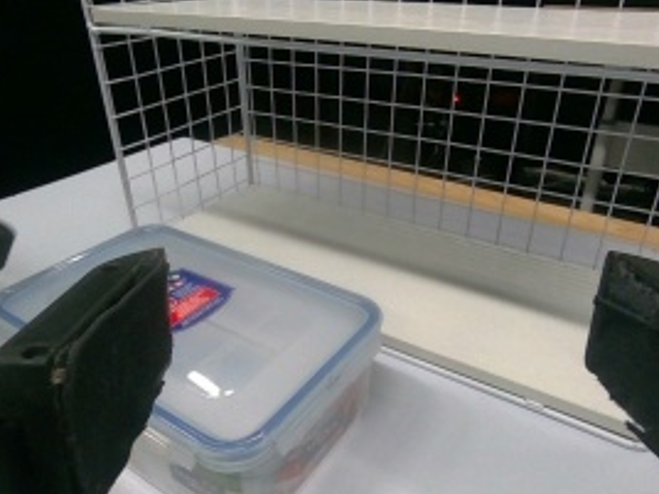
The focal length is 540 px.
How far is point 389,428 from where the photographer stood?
295 millimetres

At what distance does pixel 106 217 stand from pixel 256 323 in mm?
331

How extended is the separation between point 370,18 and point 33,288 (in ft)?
0.80

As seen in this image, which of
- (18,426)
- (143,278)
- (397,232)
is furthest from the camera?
(397,232)

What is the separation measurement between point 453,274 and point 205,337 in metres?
0.22

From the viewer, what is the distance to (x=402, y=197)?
55.9 cm

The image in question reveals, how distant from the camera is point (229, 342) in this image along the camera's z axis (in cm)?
25.7

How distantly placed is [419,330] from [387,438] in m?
0.08

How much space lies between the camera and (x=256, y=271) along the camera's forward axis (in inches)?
12.25

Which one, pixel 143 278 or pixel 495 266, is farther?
pixel 495 266

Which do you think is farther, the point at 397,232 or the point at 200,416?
the point at 397,232

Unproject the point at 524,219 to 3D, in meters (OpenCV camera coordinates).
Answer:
(0.186, -0.026, 0.511)

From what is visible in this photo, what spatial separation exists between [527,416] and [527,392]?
0.01m

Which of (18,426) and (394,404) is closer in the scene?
(18,426)

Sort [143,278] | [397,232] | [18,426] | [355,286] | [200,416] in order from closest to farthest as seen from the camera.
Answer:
1. [18,426]
2. [143,278]
3. [200,416]
4. [355,286]
5. [397,232]

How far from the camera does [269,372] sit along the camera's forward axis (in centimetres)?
23.8

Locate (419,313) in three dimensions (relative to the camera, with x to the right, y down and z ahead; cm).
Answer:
(6.1, 4.6, 36.6)

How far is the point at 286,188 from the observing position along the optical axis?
22.47 inches

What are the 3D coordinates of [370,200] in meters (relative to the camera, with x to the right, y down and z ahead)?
(0.042, -0.048, 0.552)

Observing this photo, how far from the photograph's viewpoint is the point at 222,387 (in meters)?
0.23

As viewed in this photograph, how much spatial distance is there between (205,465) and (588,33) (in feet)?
0.83

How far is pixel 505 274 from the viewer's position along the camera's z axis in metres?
0.41

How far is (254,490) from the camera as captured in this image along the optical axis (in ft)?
0.69
